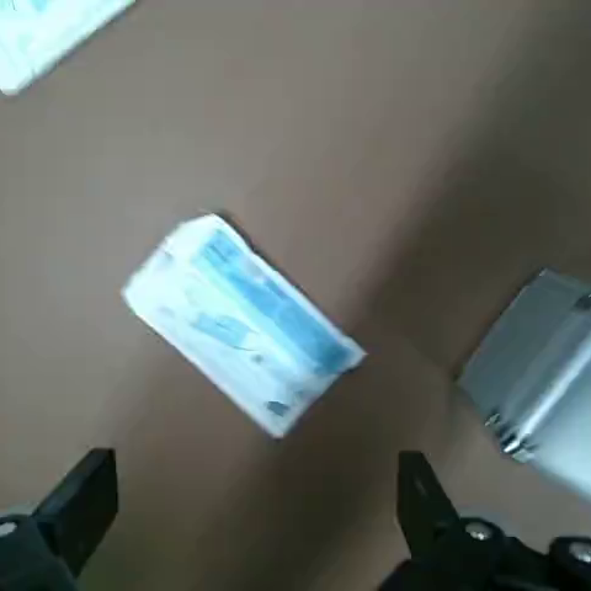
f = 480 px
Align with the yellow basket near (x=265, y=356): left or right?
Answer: not found
